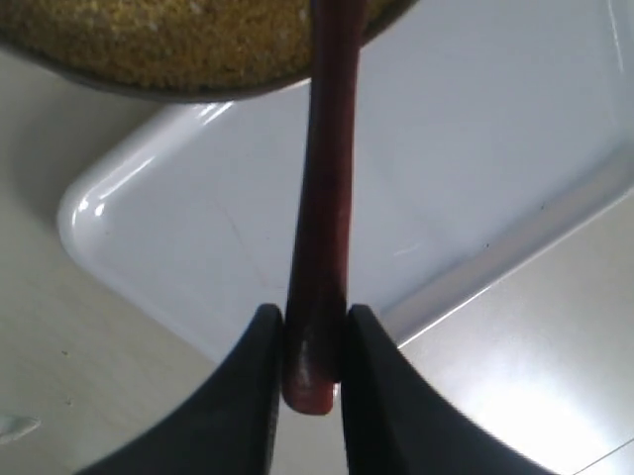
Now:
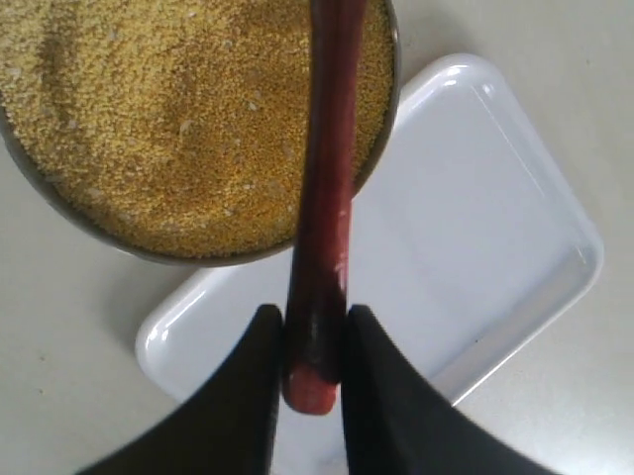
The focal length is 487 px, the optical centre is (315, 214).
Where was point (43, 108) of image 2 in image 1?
out of view
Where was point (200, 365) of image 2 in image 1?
[149, 252]
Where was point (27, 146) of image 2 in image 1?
out of view
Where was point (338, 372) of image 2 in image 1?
on the gripper
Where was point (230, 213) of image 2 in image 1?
[200, 9]
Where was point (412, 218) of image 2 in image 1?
[448, 80]
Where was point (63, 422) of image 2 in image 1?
out of view
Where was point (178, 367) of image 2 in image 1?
[119, 253]
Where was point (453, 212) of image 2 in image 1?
[500, 77]
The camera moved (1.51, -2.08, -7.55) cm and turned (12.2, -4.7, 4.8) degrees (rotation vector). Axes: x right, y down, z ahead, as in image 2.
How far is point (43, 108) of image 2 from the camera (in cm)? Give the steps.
Same point in image 1: out of view, so can't triangulate
Depth ≈ 18.1 cm
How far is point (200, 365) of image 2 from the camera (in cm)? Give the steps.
Same point in image 1: (149, 252)
Lens distortion: small
Without the rotation = (149, 252) rotated by (-12.2, 4.7, -4.8) degrees = (195, 370)
Shift in x = 195 - 200 = -5 px, too small to triangulate
Depth ≈ 29.4 cm
